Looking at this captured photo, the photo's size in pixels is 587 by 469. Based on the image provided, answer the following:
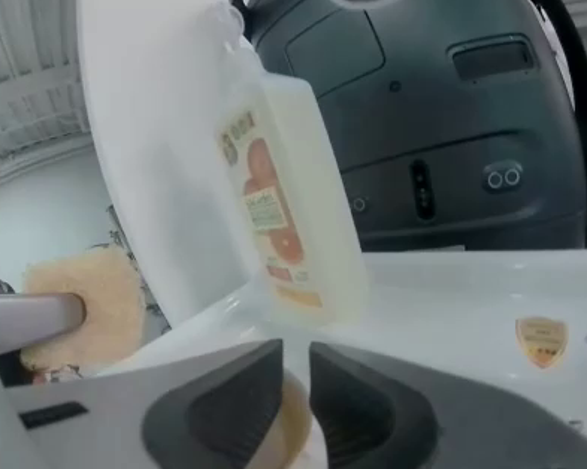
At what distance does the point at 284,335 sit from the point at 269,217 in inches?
4.79

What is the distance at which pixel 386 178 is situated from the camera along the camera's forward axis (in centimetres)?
32.8

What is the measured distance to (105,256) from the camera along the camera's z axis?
0.475ft

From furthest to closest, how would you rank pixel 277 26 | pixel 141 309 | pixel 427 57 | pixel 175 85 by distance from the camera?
pixel 277 26 → pixel 175 85 → pixel 427 57 → pixel 141 309

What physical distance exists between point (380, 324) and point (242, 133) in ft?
0.65

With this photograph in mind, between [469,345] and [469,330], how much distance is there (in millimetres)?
12

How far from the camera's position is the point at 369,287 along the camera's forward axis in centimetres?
21.5

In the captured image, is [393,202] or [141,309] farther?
[393,202]

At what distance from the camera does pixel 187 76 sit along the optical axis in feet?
0.95

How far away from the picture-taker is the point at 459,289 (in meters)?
0.16

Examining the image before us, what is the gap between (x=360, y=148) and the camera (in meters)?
0.34

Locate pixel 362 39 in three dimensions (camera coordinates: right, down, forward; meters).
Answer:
(0.098, -0.289, 0.264)

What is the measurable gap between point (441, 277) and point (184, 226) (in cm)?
30.6

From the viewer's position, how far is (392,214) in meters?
0.34

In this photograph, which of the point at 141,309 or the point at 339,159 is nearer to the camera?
the point at 141,309

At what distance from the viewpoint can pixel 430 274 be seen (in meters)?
0.19

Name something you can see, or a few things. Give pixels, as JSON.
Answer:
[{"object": "loofah sponge", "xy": [87, 303]}]

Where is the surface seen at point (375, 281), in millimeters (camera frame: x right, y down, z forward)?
(83, 48, 218)
